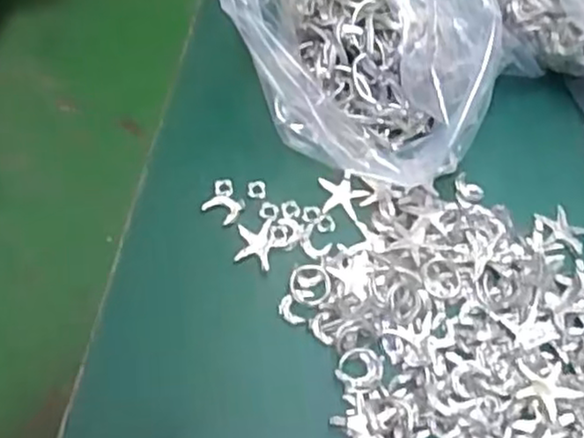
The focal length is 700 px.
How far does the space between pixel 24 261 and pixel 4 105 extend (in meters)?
0.287

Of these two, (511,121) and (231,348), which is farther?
(511,121)

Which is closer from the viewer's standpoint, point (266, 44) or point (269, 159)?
point (266, 44)

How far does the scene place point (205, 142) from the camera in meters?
0.394

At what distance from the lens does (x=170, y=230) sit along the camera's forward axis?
0.370m

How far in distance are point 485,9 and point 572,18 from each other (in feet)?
0.241

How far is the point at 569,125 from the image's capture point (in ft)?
1.379

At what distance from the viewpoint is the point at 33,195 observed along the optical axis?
113.0cm

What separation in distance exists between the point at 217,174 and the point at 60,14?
0.998 meters

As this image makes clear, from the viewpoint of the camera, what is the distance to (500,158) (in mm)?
406

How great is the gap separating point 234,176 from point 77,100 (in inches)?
35.63

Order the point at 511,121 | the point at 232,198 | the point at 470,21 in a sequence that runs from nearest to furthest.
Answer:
the point at 470,21, the point at 232,198, the point at 511,121

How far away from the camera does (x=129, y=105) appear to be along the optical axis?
1203mm

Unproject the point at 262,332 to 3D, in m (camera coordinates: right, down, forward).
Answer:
(-0.015, 0.056, 0.355)

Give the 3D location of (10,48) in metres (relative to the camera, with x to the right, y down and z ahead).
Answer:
(-0.500, -0.302, 1.196)

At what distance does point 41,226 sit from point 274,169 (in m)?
0.817

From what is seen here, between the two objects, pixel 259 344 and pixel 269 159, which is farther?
pixel 269 159

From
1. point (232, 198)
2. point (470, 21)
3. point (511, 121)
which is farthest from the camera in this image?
point (511, 121)

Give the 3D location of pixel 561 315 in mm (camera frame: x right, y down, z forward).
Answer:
(132, 47, 358)

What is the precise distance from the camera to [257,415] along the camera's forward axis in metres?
0.336

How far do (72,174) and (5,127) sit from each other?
5.75 inches

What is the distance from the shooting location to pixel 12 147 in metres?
1.159

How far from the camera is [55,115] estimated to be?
1.190 meters
